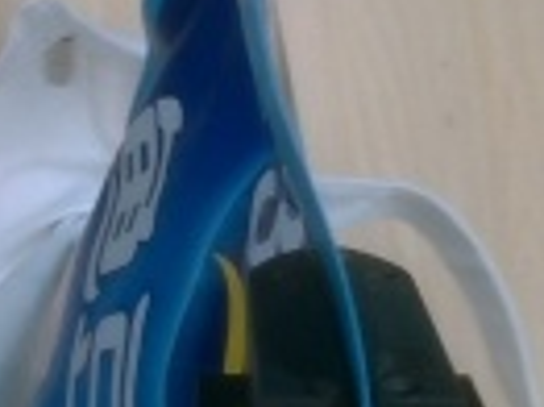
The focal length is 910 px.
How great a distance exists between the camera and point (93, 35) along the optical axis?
1.179 feet

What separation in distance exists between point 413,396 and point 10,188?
0.318m

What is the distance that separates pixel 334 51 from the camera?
0.473 metres

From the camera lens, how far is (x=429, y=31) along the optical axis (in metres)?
0.492

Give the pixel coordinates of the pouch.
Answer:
(188, 238)

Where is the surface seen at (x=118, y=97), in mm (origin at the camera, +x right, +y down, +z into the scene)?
(-65, -44, 384)

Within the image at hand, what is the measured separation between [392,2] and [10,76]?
0.712ft

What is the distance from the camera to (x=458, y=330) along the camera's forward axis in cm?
45.2

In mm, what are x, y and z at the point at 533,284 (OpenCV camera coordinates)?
(134, 42, 469)

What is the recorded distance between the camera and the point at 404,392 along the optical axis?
0.082 meters

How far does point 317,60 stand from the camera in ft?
1.540

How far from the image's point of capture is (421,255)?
456mm

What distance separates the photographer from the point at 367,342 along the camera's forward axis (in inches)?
3.52
